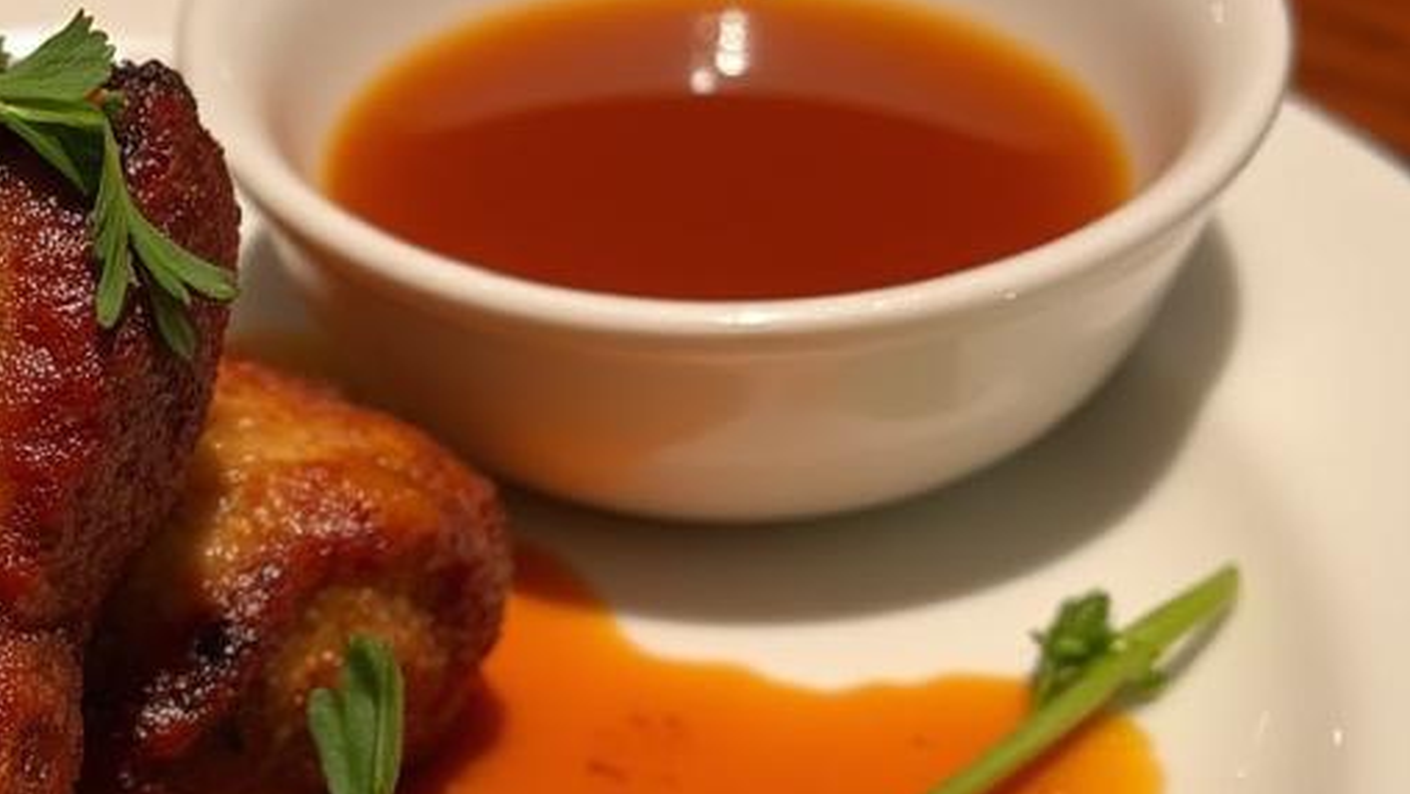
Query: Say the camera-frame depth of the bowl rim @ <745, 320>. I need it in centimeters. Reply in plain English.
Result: Looking through the camera, the bowl rim @ <745, 320> is about 37.5 cm away.
